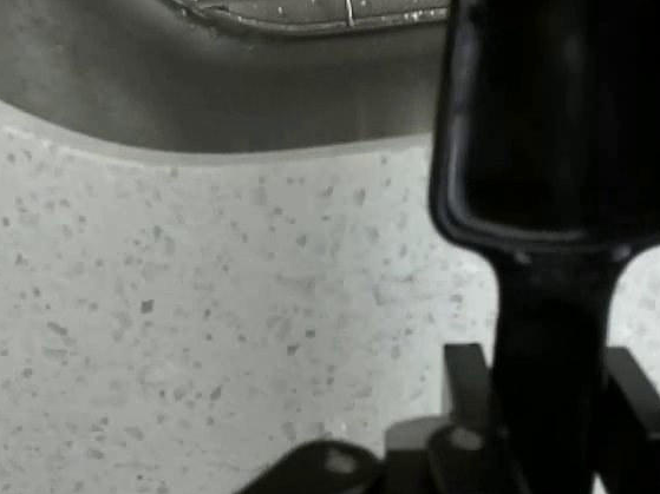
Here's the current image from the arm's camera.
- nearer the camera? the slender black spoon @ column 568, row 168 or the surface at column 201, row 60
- The slender black spoon @ column 568, row 168
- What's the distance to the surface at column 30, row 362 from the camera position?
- Approximately 21.0 cm
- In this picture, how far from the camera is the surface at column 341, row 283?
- Approximately 20.6 cm
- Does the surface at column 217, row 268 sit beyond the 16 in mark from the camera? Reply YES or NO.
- NO
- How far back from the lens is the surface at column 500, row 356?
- Approximately 14.7 cm
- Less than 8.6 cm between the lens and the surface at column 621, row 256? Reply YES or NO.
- NO
